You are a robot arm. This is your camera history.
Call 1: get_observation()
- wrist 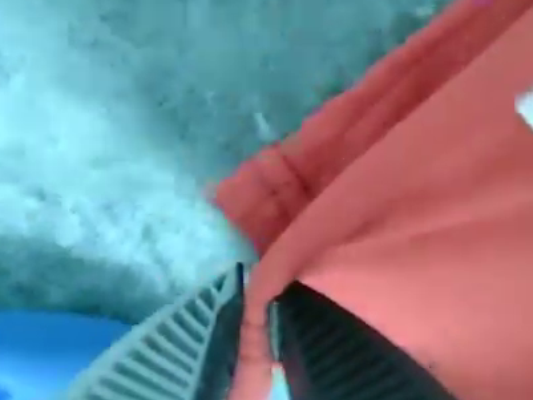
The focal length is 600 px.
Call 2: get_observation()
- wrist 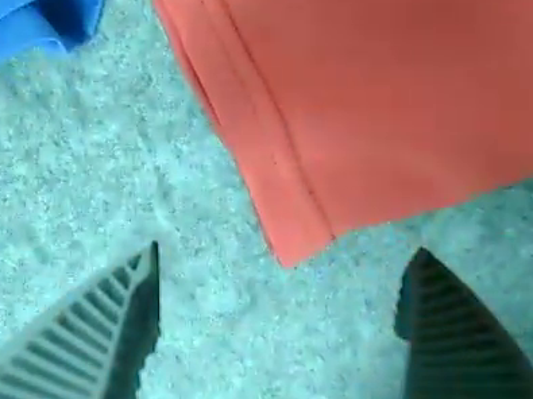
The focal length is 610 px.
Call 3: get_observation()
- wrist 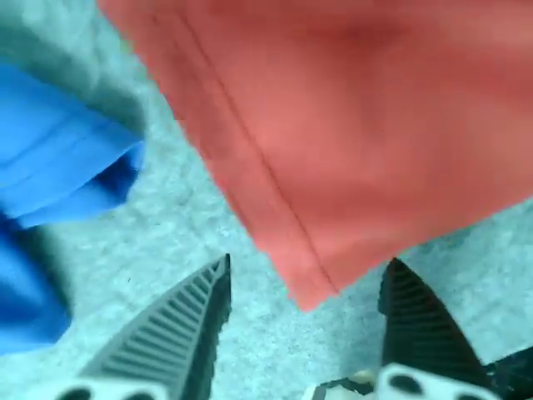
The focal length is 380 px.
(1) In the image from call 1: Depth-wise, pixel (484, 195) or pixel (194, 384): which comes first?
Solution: pixel (194, 384)
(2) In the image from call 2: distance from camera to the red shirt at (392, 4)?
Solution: 190 millimeters
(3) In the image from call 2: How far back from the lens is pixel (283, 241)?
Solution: 192 millimeters
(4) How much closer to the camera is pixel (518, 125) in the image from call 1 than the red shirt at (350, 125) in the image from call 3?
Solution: 28 millimeters
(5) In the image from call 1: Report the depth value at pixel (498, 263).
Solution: 137 millimeters
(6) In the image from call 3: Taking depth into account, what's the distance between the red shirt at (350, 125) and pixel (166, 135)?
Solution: 72 millimeters
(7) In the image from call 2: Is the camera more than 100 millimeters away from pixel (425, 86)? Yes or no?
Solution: yes
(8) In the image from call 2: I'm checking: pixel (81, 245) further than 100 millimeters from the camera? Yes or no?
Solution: yes
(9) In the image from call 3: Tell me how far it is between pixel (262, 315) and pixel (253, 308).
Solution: 8 millimeters
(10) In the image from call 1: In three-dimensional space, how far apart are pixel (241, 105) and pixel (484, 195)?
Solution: 57 millimeters
